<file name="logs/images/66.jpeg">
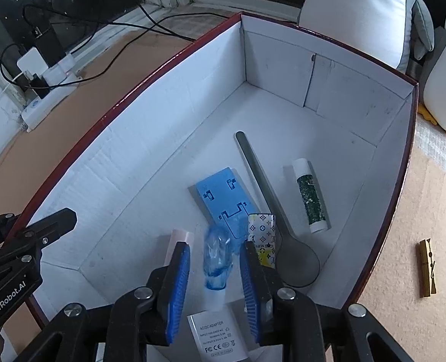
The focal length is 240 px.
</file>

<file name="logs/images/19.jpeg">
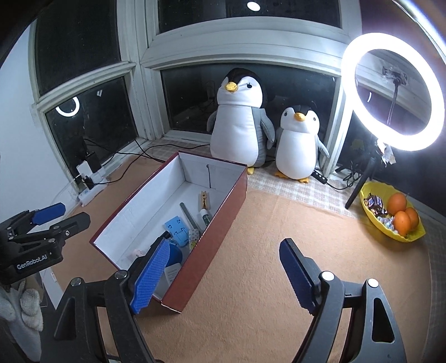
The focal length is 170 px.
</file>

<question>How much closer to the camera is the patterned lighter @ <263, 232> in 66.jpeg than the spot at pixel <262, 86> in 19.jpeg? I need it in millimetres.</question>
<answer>207 millimetres</answer>
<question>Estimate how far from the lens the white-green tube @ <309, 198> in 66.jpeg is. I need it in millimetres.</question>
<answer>196 millimetres</answer>
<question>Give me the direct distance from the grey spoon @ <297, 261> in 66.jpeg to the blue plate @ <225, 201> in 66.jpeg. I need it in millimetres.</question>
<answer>82 millimetres</answer>
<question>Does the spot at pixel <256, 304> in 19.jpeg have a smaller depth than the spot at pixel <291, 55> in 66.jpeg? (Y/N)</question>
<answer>N</answer>
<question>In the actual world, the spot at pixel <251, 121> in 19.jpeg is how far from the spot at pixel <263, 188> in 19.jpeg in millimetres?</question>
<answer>187 millimetres</answer>
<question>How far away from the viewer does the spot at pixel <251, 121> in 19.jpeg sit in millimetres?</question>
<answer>424 millimetres</answer>
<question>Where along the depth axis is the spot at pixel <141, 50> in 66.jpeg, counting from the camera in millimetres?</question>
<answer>363 millimetres</answer>
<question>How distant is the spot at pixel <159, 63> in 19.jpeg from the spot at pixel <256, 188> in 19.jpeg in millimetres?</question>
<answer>550 millimetres</answer>
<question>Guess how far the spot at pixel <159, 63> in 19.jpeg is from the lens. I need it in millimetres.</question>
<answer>454 millimetres</answer>
